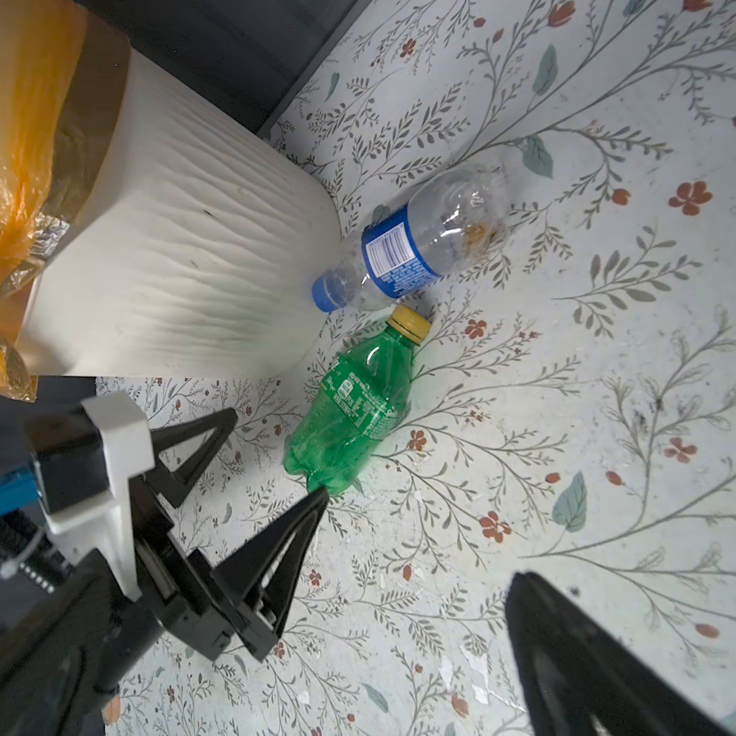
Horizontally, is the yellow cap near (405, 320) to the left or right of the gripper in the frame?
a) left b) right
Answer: b
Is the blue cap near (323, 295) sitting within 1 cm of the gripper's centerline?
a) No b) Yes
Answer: a
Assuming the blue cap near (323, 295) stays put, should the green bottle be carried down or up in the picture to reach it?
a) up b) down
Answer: a
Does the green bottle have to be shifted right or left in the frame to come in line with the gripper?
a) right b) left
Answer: b
